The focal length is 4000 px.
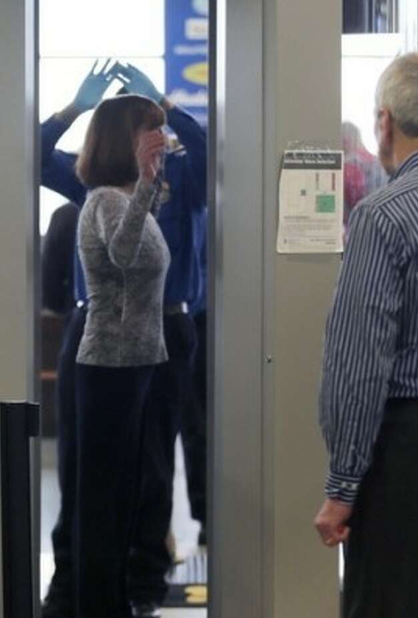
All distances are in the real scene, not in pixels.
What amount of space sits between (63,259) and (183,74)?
4.49 ft

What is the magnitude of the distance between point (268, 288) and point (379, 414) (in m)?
2.87

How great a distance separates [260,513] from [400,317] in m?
2.95

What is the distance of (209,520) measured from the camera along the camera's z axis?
11.0 m

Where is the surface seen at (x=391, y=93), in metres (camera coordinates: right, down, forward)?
(0.35, -0.41, 7.71)

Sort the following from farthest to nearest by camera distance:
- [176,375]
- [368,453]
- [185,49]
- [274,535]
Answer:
[185,49]
[176,375]
[274,535]
[368,453]

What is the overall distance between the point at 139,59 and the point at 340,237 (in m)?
2.31

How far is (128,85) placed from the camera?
11635mm

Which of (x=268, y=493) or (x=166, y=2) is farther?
(x=166, y=2)

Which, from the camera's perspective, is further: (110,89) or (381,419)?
(110,89)

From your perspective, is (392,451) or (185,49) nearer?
(392,451)

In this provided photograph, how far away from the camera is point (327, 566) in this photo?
10.3m

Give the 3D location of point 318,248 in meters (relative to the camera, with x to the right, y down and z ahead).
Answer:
(0.28, -0.15, 10.13)

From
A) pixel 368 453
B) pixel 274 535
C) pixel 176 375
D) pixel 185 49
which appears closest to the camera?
pixel 368 453

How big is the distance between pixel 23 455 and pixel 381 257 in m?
1.25

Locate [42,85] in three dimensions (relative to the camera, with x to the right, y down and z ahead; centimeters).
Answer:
(-48, -64, 1156)

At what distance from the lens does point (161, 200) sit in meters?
11.8

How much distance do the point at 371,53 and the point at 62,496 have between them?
2456mm

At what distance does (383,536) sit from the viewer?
744 centimetres

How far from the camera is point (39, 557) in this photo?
11071 mm

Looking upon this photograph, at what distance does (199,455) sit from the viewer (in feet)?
51.6

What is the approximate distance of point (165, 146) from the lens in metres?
11.1

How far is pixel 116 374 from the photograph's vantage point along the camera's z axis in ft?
35.6
